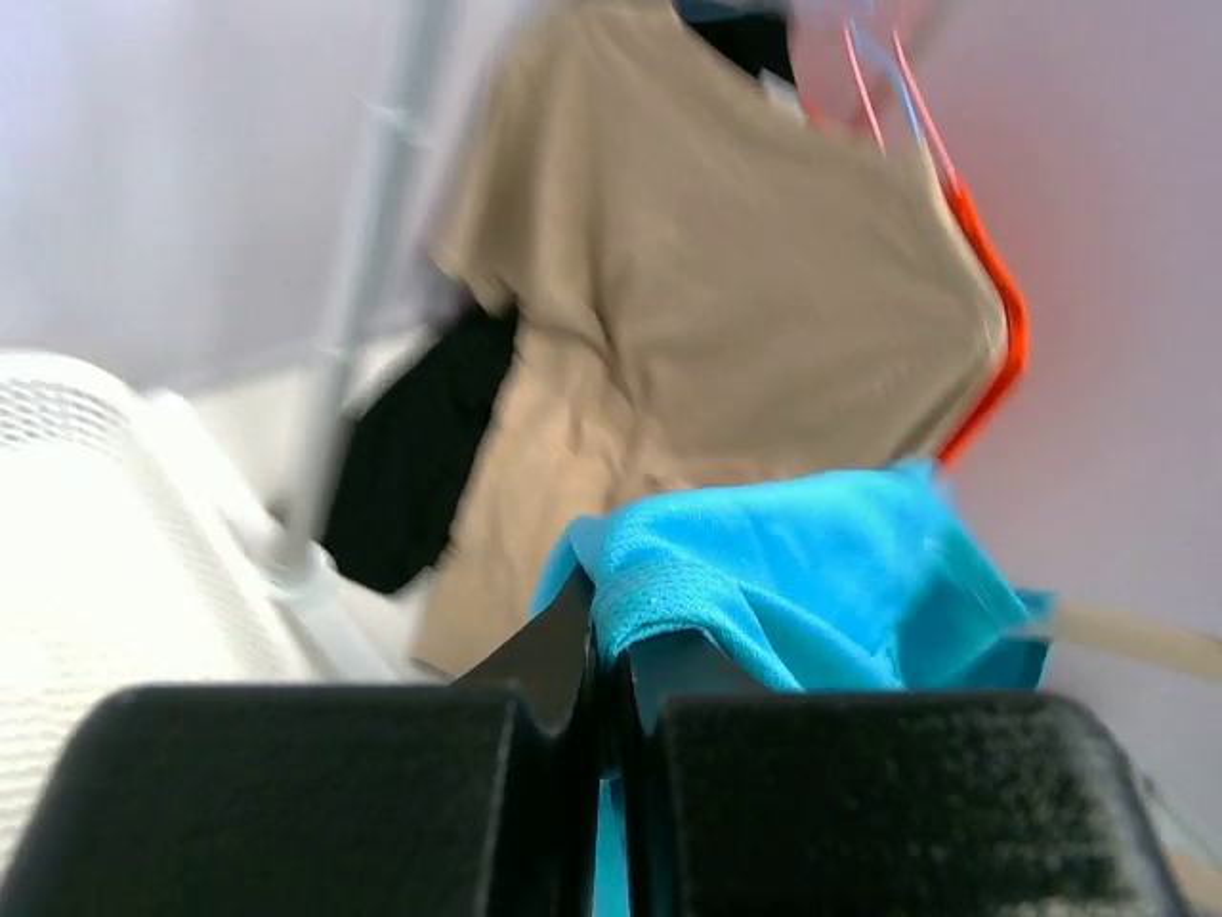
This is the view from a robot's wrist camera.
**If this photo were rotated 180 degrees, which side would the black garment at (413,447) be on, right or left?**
Right.

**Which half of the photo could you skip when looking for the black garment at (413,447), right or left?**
Right.

